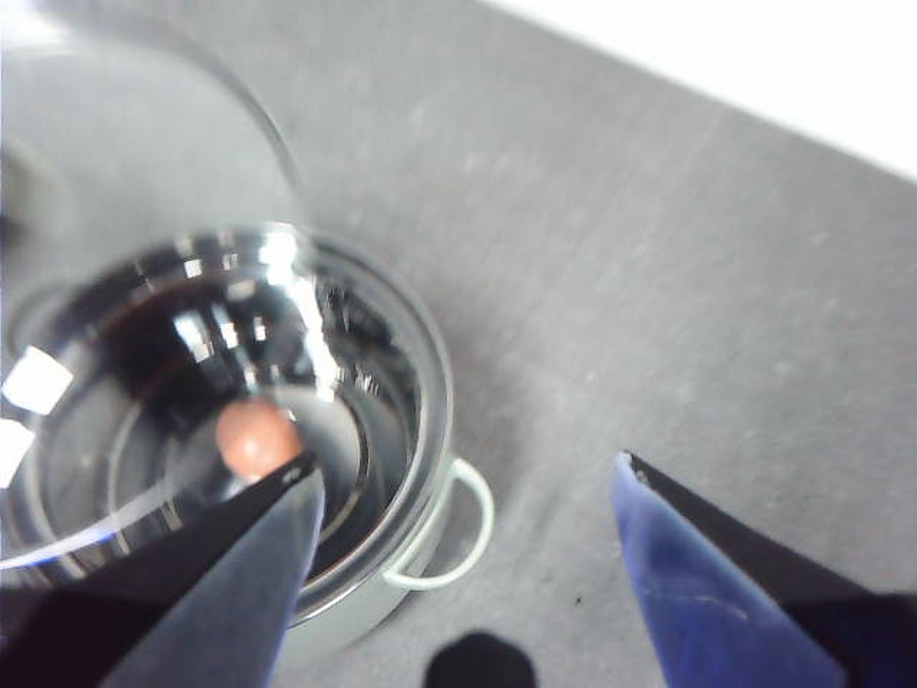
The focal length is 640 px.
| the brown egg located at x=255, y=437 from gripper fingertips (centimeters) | 29 |
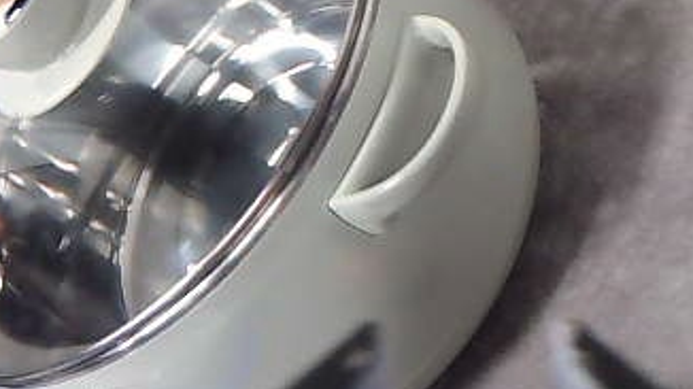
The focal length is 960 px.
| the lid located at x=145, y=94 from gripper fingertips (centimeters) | 38 |
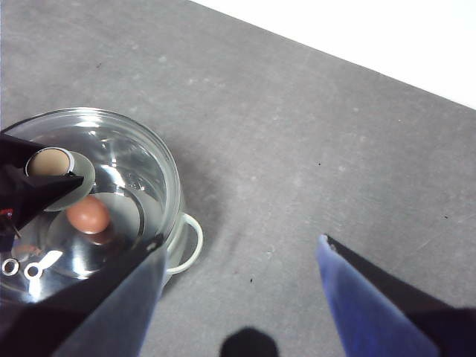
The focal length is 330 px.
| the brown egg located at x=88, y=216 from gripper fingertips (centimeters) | 33 |
